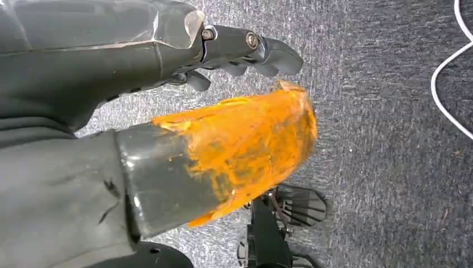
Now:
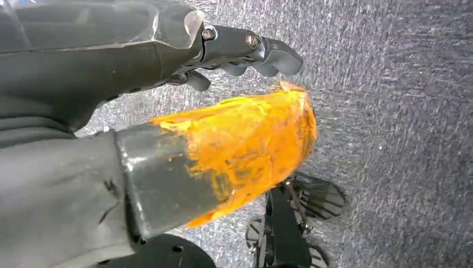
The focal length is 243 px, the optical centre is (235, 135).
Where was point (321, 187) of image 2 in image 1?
[303, 194]
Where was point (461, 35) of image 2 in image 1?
[400, 44]
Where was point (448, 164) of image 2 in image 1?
[411, 158]
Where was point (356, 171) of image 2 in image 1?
[332, 175]
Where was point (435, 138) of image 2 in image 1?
[396, 135]
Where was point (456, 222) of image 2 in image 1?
[428, 211]
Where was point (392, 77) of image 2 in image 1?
[351, 85]
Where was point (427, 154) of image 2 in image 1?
[392, 150]
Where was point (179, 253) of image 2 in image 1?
[156, 254]
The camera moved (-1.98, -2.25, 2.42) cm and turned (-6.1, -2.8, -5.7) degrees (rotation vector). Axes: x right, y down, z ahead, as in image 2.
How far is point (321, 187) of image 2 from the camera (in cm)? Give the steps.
In image 1: (303, 194)
Lens distortion: small
Without the rotation = (303, 194) rotated by (6.1, 2.8, 5.7) degrees = (309, 175)
Shift in x = 309 - 321 = -12 px
Pixels from centre = 309 - 235 = 74 px
Depth = (focal length * move right - pixels from centre * move ahead) / shift = (243 * (-1.98) - 74 * 2.42) / (-12) = (-481.14 - 179.08) / (-12) = -660.22 / (-12) = 55.0 cm
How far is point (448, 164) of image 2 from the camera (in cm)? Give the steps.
In image 1: (411, 158)
Lens distortion: small
Without the rotation = (411, 158) rotated by (6.1, 2.8, 5.7) degrees = (426, 151)
Shift in x = 426 - 448 = -22 px
Pixels from centre = 426 - 235 = 191 px
Depth = (focal length * move right - pixels from centre * move ahead) / shift = (243 * (-1.98) - 191 * 2.42) / (-22) = (-481.14 - 462.22) / (-22) = -943.36 / (-22) = 42.9 cm
